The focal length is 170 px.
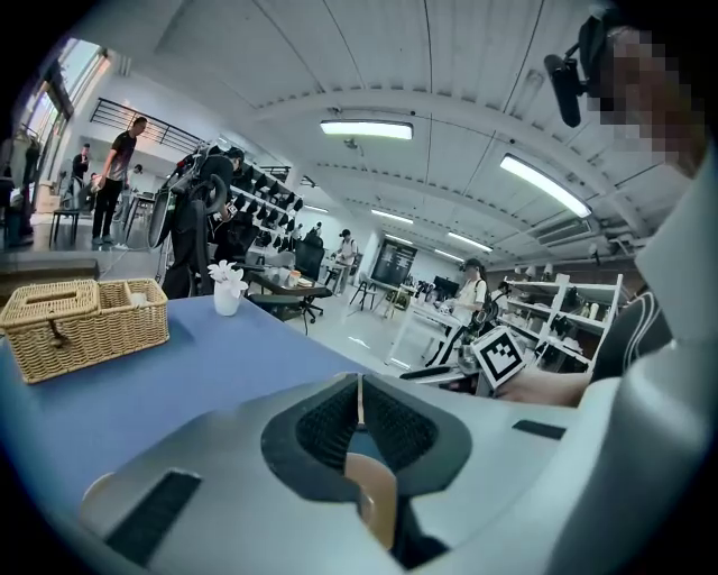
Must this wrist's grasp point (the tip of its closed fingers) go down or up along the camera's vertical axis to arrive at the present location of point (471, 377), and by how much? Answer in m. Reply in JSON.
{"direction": "down", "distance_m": 0.072}

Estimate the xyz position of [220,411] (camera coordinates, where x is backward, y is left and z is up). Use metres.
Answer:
(-0.179, 0.204, -0.182)

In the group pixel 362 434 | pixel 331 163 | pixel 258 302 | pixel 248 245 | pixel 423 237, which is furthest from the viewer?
pixel 423 237

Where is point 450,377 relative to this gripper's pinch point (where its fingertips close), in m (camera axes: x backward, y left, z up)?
(-0.102, -0.128, -0.074)

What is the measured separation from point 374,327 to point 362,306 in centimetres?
89.2

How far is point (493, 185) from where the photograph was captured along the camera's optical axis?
1.98 meters

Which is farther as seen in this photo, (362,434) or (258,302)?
(258,302)

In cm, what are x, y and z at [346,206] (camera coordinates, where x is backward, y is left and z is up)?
(-449.6, 30.7, 239.3)

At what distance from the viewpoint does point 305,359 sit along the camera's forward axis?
390 mm

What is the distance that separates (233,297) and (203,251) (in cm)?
31.7

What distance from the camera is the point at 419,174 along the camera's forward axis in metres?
2.67

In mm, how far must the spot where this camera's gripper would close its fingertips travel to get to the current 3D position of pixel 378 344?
2416

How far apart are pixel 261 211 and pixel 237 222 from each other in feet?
2.51

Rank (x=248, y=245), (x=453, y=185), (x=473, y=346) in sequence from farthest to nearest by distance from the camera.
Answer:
(x=453, y=185) > (x=248, y=245) > (x=473, y=346)

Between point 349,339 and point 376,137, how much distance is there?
3036mm

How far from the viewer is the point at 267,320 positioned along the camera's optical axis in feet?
1.59

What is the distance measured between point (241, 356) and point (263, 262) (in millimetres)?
2321

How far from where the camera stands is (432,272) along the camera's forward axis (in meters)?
4.35

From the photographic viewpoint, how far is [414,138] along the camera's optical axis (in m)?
1.81

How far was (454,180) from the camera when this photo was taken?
92.79 inches

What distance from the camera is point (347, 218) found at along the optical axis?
4.52 m

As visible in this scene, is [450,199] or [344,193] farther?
[344,193]

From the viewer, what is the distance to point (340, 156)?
293.8 cm

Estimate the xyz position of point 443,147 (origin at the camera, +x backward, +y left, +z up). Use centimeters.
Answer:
(-175.9, -118.8, 195.9)

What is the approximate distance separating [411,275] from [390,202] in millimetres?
2064

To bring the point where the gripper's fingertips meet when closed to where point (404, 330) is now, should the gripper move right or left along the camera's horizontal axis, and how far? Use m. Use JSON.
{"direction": "right", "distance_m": 0.544}

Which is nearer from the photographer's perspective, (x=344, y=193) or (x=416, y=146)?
(x=416, y=146)
